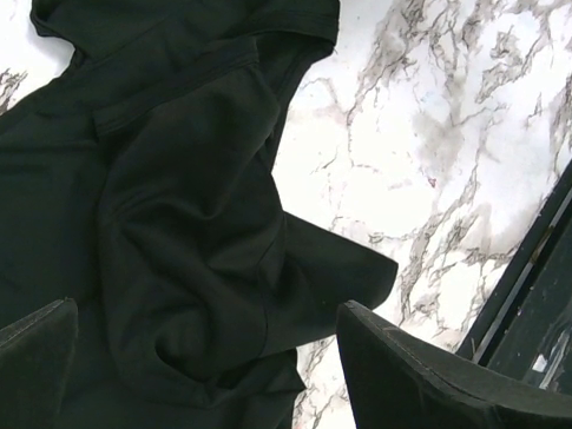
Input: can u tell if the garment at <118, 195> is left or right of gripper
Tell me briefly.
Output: With the gripper as reference, the garment at <118, 195> sits to the left.
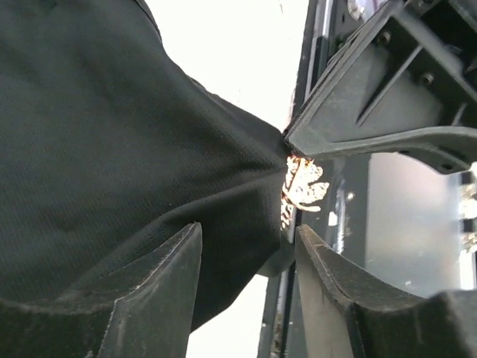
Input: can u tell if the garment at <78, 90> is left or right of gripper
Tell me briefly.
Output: With the gripper as reference, the garment at <78, 90> sits to the left.
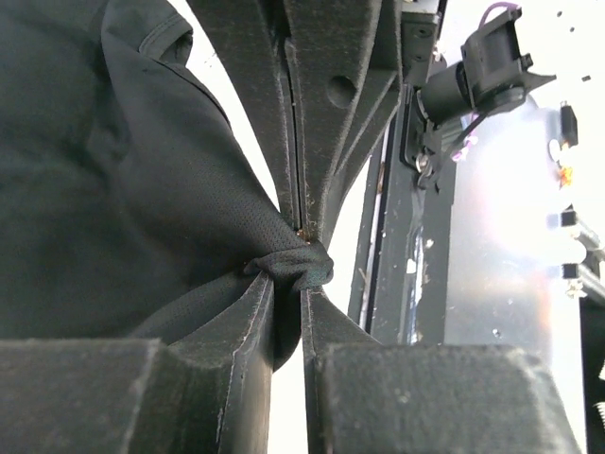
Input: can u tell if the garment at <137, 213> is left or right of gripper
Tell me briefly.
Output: With the gripper as reference, the garment at <137, 213> sits to the left.
